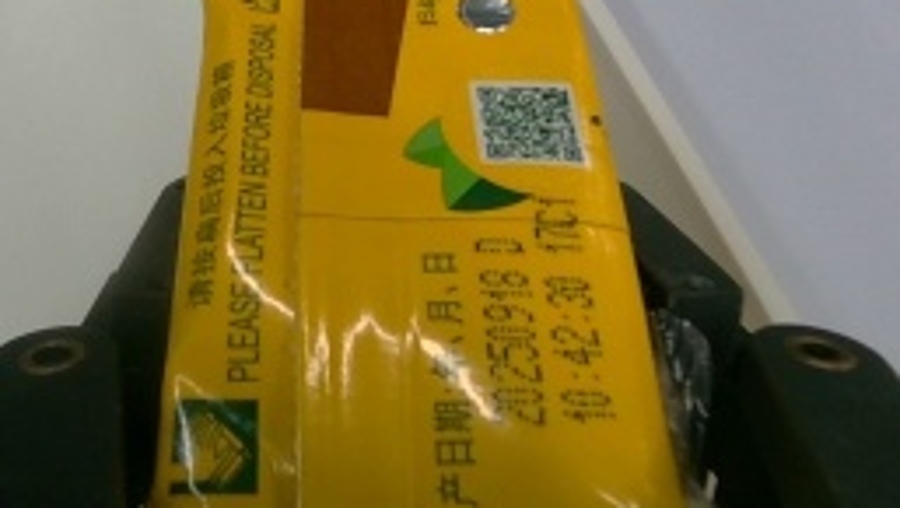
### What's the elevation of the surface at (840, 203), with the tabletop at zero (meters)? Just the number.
0.000

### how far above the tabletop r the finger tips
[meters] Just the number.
0.112

